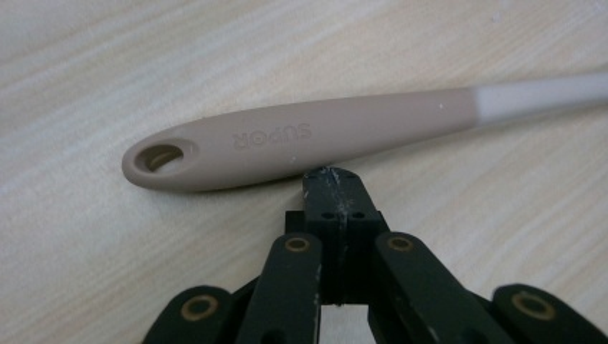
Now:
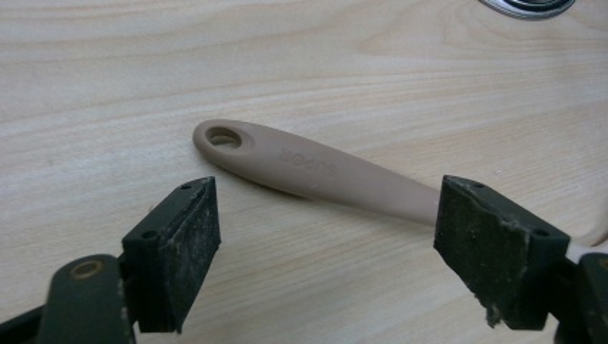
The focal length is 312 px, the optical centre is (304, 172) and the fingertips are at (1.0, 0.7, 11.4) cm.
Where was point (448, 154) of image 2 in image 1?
[424, 15]
